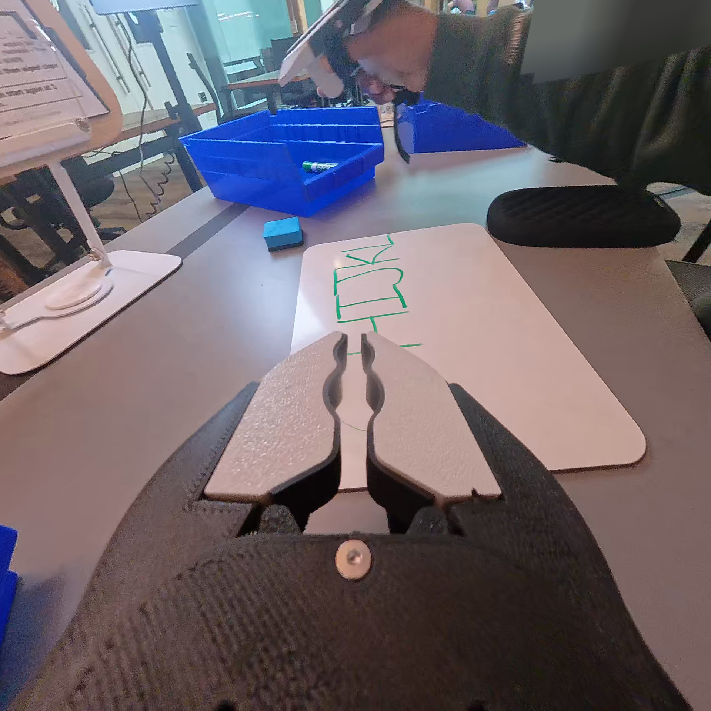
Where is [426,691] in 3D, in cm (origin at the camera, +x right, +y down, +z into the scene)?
(0.9, 4.2, 3.8)

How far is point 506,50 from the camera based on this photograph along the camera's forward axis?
29.9 centimetres

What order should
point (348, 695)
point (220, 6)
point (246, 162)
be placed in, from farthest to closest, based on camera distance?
point (220, 6), point (246, 162), point (348, 695)

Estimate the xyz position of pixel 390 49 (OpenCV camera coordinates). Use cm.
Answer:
(3.8, -32.9, 32.1)

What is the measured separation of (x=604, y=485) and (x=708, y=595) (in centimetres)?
5.1

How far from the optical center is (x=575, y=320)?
0.251 metres

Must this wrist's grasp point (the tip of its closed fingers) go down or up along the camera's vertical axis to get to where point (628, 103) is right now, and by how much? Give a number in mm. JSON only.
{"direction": "up", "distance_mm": 228}

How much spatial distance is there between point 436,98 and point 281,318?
31.7 cm

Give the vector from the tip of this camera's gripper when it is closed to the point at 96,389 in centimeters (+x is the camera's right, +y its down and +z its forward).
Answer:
(-23.3, 3.9, 12.4)

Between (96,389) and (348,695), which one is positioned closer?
(348,695)

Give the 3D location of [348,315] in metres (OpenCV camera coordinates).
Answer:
(-0.007, -0.040, 0.293)

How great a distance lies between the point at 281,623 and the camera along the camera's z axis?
43 millimetres

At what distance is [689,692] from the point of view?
114mm

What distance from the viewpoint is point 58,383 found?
0.917 feet

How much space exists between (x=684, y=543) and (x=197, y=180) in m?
2.789

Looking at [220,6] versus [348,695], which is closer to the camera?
[348,695]

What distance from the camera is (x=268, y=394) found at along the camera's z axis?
91 mm

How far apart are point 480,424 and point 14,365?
43.4 centimetres

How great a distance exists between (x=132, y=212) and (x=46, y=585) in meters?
3.789

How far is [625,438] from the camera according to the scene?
180 millimetres

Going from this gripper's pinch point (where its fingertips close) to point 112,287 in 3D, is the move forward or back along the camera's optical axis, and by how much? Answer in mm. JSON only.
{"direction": "forward", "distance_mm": 239}

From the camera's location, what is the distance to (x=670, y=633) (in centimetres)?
12.5

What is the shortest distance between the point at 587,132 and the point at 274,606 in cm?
45.5

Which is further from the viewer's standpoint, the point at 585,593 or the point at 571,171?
the point at 571,171

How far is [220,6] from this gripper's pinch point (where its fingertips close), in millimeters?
6904

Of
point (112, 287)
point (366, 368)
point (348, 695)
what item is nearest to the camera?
point (348, 695)

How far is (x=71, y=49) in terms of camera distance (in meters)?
0.316
